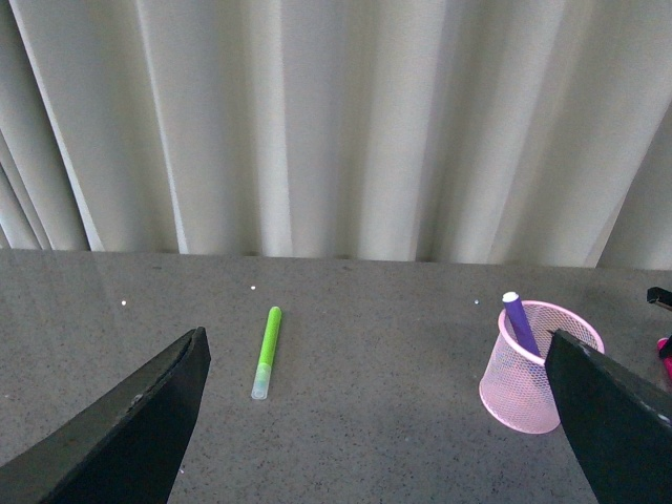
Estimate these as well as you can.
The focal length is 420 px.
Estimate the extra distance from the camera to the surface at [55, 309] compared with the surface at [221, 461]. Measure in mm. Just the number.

164

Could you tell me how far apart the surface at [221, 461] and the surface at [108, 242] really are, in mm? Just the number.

417

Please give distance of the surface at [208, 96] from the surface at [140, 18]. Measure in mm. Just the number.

108

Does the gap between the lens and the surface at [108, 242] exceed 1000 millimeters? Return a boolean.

false

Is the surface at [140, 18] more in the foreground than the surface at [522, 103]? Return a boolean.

true

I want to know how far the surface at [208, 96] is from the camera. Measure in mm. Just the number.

527

